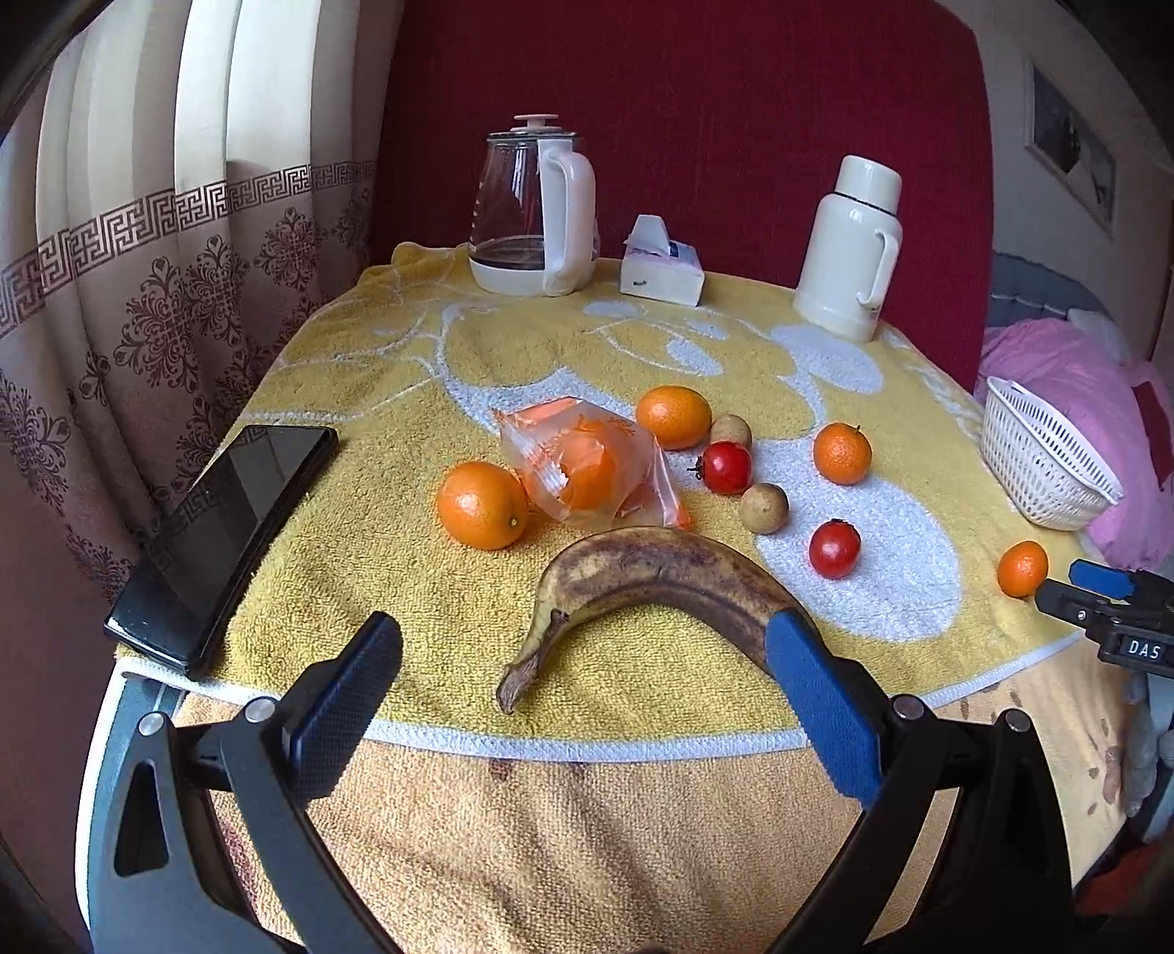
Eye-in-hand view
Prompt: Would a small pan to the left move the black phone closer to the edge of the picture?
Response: no

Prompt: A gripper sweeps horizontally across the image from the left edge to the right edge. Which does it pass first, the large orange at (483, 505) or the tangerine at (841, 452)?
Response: the large orange

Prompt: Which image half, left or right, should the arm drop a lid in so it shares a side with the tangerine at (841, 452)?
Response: right

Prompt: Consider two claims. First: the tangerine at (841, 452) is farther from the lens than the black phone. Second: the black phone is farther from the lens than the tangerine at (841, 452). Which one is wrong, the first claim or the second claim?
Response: the second claim

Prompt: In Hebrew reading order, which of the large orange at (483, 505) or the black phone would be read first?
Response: the large orange

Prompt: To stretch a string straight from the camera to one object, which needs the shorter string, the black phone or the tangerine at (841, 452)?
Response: the black phone

